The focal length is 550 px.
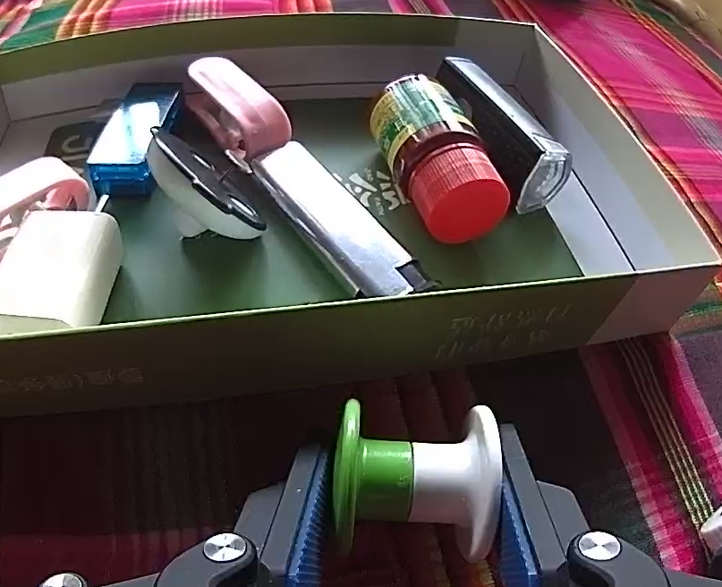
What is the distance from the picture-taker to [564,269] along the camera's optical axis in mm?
174

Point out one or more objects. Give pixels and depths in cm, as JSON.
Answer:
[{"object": "box", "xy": [263, 353], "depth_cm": 12.1}, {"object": "green-and-white spool", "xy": [418, 480], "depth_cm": 10.0}]

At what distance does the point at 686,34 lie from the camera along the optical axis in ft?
1.238

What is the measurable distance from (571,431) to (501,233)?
0.072 metres

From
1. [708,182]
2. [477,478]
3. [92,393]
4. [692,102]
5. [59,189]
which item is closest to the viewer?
[477,478]

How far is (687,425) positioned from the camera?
0.468 ft

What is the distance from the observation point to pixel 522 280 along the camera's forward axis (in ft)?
0.555

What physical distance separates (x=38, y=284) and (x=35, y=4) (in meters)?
0.290

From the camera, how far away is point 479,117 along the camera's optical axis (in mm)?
189

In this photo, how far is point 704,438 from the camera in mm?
140

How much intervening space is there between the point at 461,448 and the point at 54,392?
0.312 ft

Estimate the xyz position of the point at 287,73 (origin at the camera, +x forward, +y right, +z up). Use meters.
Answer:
(0.215, -0.032, 0.091)

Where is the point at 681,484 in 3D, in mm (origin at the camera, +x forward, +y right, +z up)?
(131, 90, -55)

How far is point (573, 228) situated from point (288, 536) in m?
0.151

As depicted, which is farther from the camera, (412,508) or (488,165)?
(488,165)

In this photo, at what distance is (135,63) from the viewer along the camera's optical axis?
198mm

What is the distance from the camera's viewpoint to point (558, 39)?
0.303 meters

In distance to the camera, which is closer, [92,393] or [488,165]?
[92,393]
